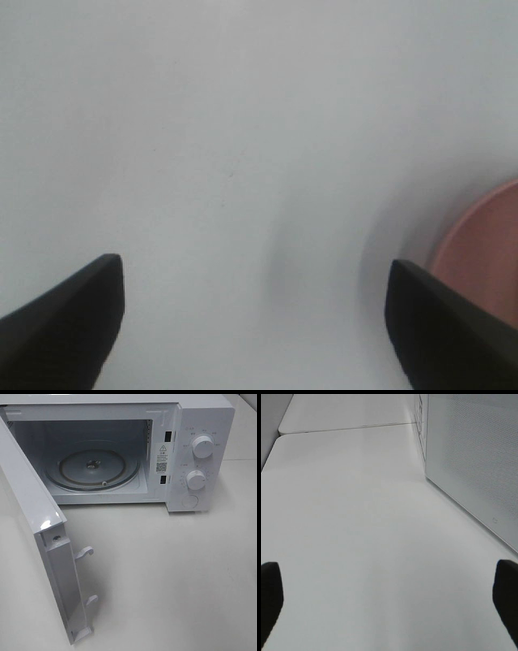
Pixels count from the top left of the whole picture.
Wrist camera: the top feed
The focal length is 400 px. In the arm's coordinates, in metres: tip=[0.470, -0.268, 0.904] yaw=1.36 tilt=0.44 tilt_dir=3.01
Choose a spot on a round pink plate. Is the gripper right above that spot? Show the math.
Round pink plate: at (487, 243)
Spot straight below the gripper: (262, 243)
Offset right in the image: about 0.149 m
Offset up in the image: about 0.002 m
Image right, in the arm's axes = (cos(yaw), sin(yaw)) = (cos(1.36), sin(1.36)) = (0.209, 0.978)
Image up, in the arm's axes = (-sin(yaw), cos(yaw)) = (-0.978, 0.209)
Move = offset right * image right + offset up * image up = 0.149 * (0.209, 0.978) + 0.002 * (-0.978, 0.209) = (0.029, 0.146) m
Target = tip + move = (0.470, -0.268) + (0.029, 0.146) = (0.499, -0.122) m
Length of the move = sqrt(0.029^2 + 0.146^2) = 0.149 m
Lined up (within 0.02 m)? 0.149 >= 0.02, so no
